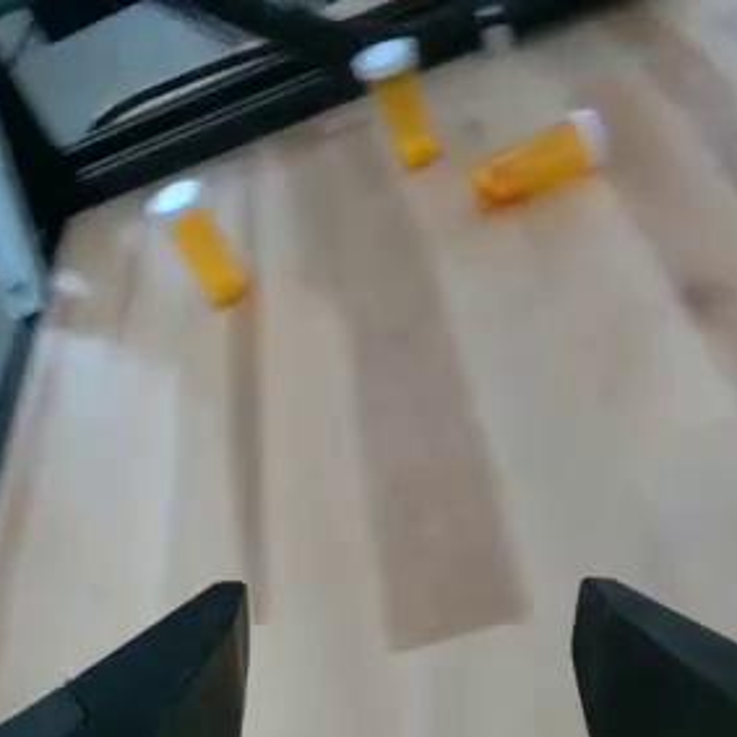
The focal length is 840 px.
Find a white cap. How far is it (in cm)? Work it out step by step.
Location: (386, 61)
Edges: (352, 71), (416, 49)
Span in pixels = sqrt((416 - 352)**2 + (71 - 49)**2) = 68 px
Physical span ~ 3.4 cm
Distance = focal length * physical span / span in pixels = 840 * 3.4 / 68 = 42.0 cm
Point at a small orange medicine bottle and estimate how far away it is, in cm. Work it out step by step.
Location: (178, 209)
Edges: (167, 186), (229, 303)
Span in pixels = sqrt((229 - 167)**2 + (303 - 186)**2) = 132 px
Physical span ~ 6.6 cm
Distance = focal length * physical span / span in pixels = 840 * 6.6 / 132 = 42.0 cm
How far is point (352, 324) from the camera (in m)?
0.399
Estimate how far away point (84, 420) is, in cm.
42.8
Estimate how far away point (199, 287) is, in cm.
47.1
